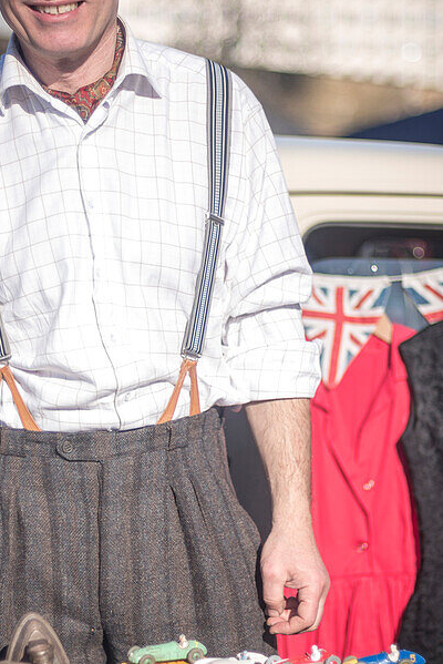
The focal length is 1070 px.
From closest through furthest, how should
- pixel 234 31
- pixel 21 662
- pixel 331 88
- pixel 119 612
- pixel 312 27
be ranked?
1. pixel 21 662
2. pixel 119 612
3. pixel 331 88
4. pixel 234 31
5. pixel 312 27

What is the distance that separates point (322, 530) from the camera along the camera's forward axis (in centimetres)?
274

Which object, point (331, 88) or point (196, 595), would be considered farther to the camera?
point (331, 88)

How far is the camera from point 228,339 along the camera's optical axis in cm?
204

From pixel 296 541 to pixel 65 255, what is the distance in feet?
2.14

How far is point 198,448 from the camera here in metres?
1.94

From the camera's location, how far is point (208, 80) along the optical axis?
2065 mm

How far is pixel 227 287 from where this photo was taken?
2.02m

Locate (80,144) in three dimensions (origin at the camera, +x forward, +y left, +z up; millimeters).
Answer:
(1947, 255, 338)

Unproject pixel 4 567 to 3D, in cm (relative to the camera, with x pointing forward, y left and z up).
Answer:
(186, 38, -41)

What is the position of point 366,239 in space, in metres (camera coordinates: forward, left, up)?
(3.53, -0.47, 0.30)

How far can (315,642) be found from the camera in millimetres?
2737

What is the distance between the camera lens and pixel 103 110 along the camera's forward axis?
1973 millimetres

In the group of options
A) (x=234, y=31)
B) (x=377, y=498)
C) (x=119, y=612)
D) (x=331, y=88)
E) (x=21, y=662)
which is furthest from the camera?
(x=234, y=31)

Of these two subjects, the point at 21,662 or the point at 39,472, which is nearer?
the point at 21,662

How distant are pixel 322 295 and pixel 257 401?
94 cm

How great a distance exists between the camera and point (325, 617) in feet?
8.96

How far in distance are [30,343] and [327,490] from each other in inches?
44.3

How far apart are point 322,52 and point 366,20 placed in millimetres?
9788

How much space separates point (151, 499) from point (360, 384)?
1087 mm

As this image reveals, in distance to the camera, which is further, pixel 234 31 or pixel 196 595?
pixel 234 31

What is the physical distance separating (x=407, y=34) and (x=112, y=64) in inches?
1954

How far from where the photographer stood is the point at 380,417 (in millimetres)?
2770
